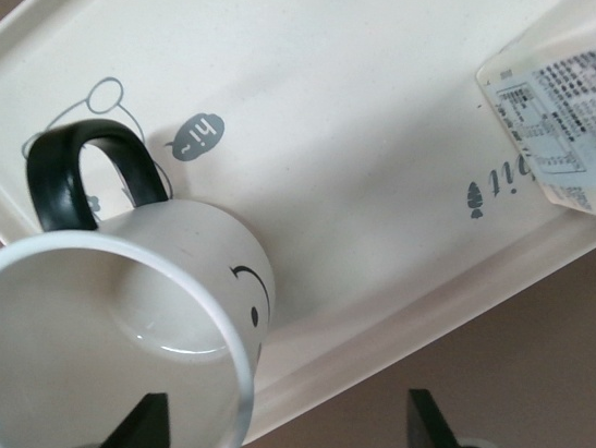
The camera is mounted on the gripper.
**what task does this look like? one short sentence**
The robot seems to be reaching for a mug on a tray, probably to pick it up or move it.

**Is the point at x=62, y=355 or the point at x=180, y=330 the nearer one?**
the point at x=62, y=355

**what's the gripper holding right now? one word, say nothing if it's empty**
Nothing

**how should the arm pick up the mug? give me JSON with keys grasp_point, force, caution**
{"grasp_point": "handle or rim", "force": "gentle but firm", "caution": "keep it upright and avoid knocking the carton on the tray"}

